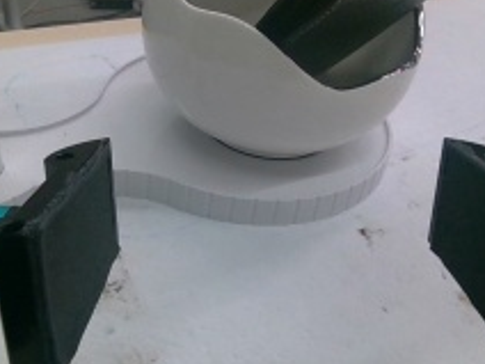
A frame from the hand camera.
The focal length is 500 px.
Q: Pixel [442, 99] is further than pixel [193, 58] by how much? Give it in millimetres. Number only.
A: 159
Q: What's the front-to-back distance from pixel [175, 76] to pixel [154, 108], relative to the camera? Give it in millimetres. Number only.
A: 60
Q: Along the viewing direction, how far away is the white bowl near [254, 83]? Give it in millimetres. Number only.
A: 197
